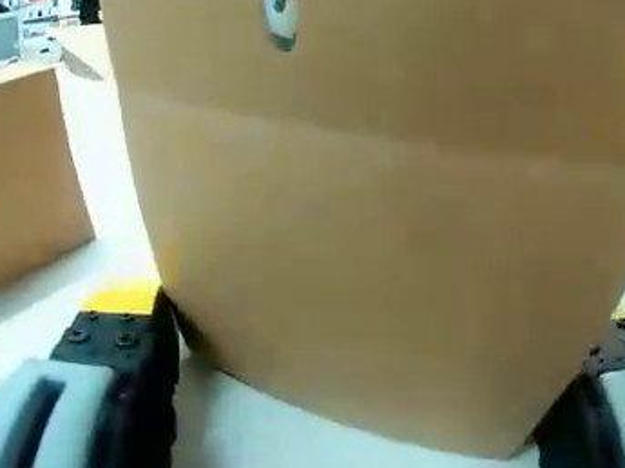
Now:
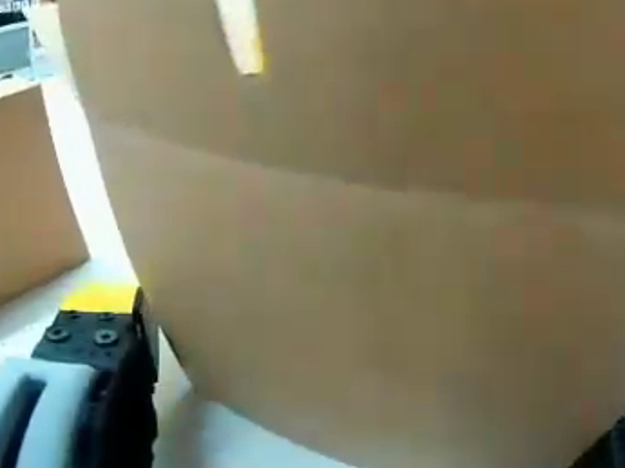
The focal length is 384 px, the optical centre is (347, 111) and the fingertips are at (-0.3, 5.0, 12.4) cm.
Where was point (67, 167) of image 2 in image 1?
[76, 150]
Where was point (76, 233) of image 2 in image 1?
[84, 213]
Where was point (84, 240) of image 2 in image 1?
[90, 221]
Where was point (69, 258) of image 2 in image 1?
[78, 238]
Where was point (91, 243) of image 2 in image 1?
[97, 225]
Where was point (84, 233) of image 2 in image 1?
[90, 214]
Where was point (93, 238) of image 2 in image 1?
[99, 219]
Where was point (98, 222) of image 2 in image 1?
[103, 204]
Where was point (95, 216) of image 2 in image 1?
[99, 199]
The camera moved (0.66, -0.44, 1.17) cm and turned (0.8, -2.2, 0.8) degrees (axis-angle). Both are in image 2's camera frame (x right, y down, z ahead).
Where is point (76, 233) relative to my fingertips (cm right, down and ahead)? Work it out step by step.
Same point in image 1: (84, 213)
Lens distortion: too large to triangulate
Depth by eye ≈ 13.4 cm
Right of the camera ≈ -12.1 cm
Down from the camera ≈ 5.4 cm
Offset = (right, down, depth) - fingertips = (-12.1, 5.4, 13.4) - (-0.3, 5.0, 12.4) = (-11.8, 0.4, 1.0) cm
Would the fingertips close on that exact spot? no
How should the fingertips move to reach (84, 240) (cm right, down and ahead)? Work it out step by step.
Same point in image 1: (90, 221)
Lens distortion: too large to triangulate
Depth by eye ≈ 13.8 cm
Right of the camera ≈ -12.1 cm
Down from the camera ≈ 5.9 cm
Offset = (right, down, depth) - fingertips = (-12.1, 5.9, 13.8) - (-0.3, 5.0, 12.4) = (-11.8, 0.9, 1.4) cm
Would the fingertips close on that exact spot? no
